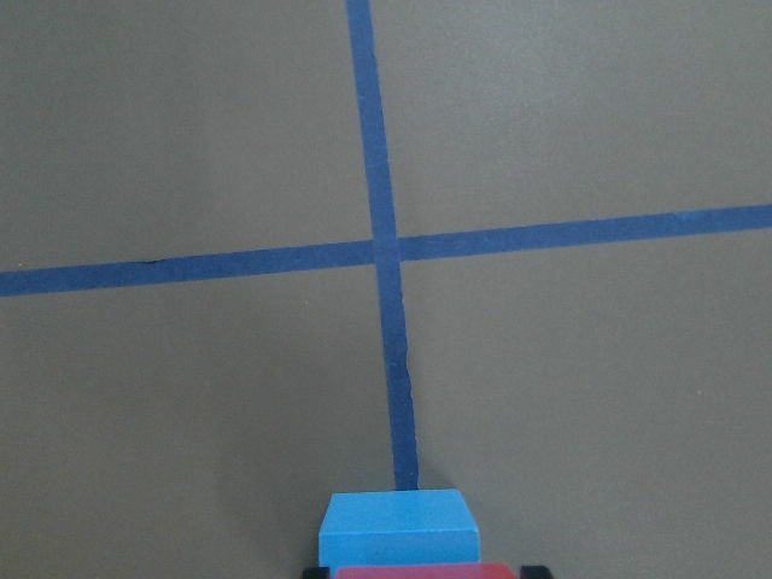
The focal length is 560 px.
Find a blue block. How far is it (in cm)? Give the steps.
Position in the image: (401, 527)
Endpoints: (318, 537), (474, 520)
Apparent span = sqrt((474 - 318)^2 + (537 - 520)^2) = 157 px
Actual span: about 5.0 cm
Depth = focal length * actual span / apparent span = 560 * 5.0 / 157 = 17.8 cm
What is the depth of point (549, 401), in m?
0.224
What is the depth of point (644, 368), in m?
0.225
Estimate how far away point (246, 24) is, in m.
0.233
